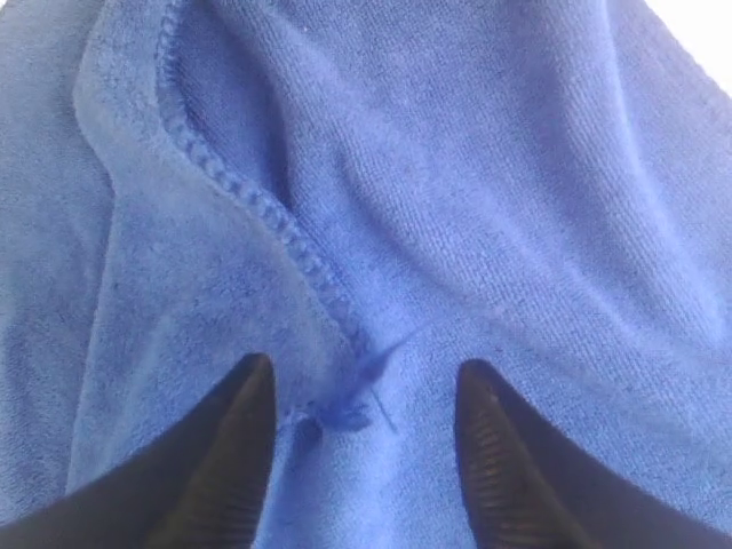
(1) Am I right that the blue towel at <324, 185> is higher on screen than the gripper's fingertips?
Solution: Yes.
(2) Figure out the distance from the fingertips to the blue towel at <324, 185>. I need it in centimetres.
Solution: Roughly 6.1 centimetres.
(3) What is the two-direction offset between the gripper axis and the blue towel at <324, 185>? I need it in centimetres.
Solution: Left by 1.0 centimetres; up by 3.5 centimetres.
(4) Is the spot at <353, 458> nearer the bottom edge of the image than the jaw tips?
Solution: Yes.
